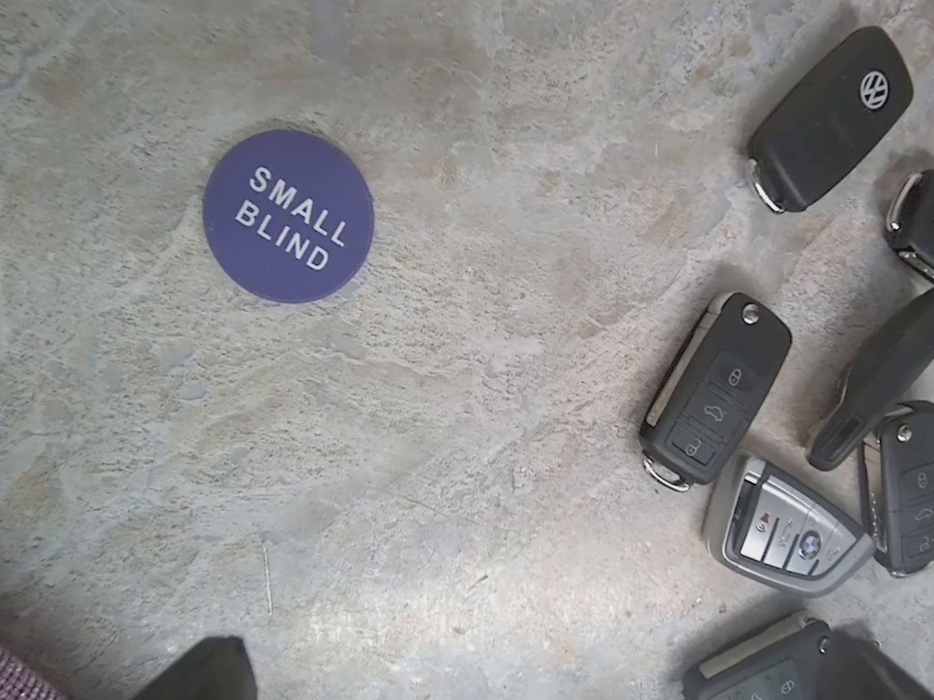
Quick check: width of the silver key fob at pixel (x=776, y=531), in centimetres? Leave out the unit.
3.8
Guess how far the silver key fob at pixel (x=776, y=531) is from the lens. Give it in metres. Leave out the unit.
0.229
